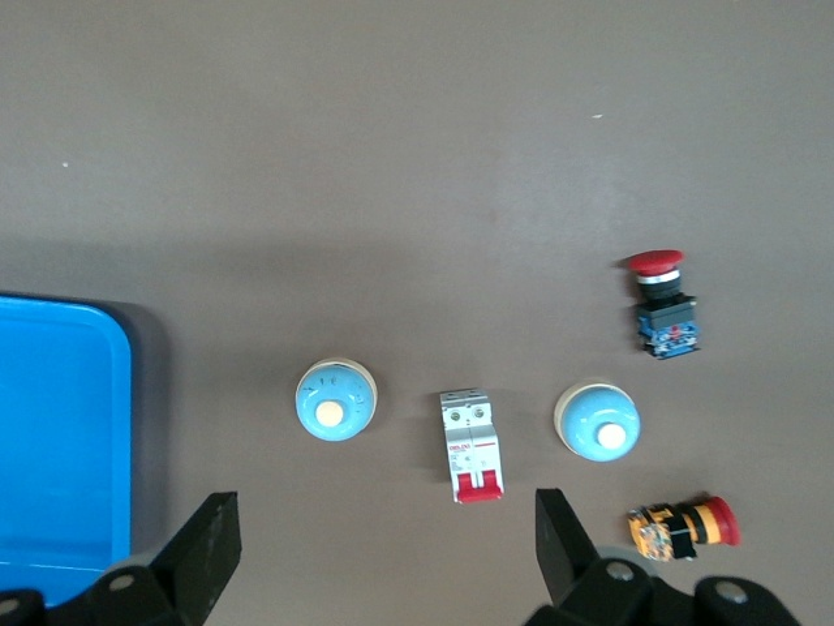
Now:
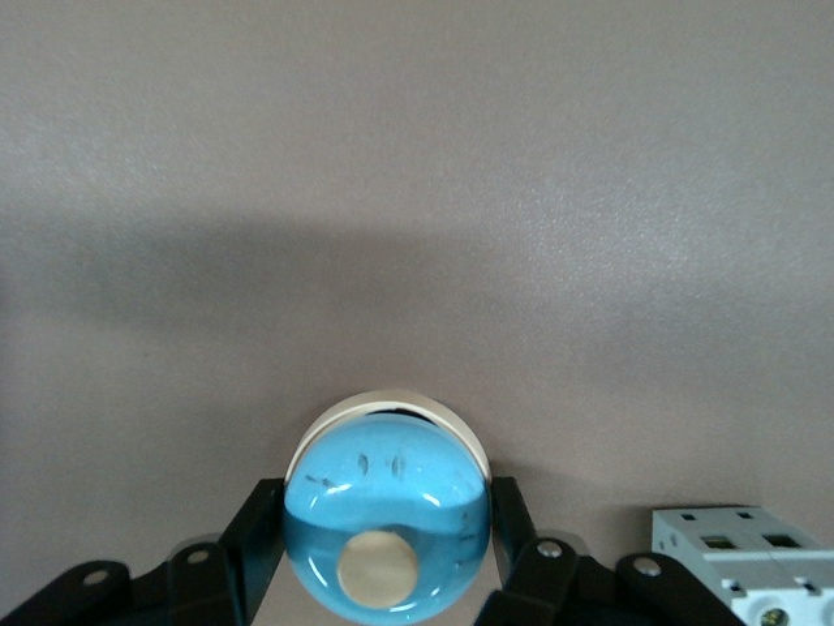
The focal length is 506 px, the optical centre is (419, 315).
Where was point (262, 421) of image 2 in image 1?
[284, 374]
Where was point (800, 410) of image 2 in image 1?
[491, 349]
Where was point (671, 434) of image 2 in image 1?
[443, 363]
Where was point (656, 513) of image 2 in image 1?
[441, 394]
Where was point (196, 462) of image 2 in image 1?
[260, 393]
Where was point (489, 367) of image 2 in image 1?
[368, 344]
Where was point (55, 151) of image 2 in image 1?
[196, 281]
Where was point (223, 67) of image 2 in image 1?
[255, 244]
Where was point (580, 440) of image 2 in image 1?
[407, 369]
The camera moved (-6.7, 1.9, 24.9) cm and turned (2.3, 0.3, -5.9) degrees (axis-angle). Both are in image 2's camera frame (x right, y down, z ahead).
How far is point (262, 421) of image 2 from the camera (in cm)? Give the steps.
In image 1: (284, 374)
Lens distortion: small
Corrected for the turn = (284, 374) rotated by (-2.3, -0.3, 5.9) degrees = (274, 380)
Disparity in y = 380 - 421 = -41 px
Pixels from centre = 380 - 315 = 65 px
Depth = (focal length * move down - pixels from centre * move ahead) / disparity = (506 * 1.9 - 65 * 24.9) / (-41) = (961.4 - 1618.5) / (-41) = -657.1 / (-41) = 16.0 cm
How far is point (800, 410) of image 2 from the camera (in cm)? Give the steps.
In image 1: (491, 349)
Lens distortion: small
Corrected for the turn = (491, 349) rotated by (-2.3, -0.3, 5.9) degrees = (484, 377)
Disparity in x = 484 - 800 = -316 px
Pixels from centre = 484 - 419 = 65 px
Depth = (focal length * move right - pixels from centre * move ahead) / disparity = (506 * (-6.7) - 65 * 24.9) / (-316) = (-3390.2 - 1618.5) / (-316) = -5008.7 / (-316) = 15.9 cm
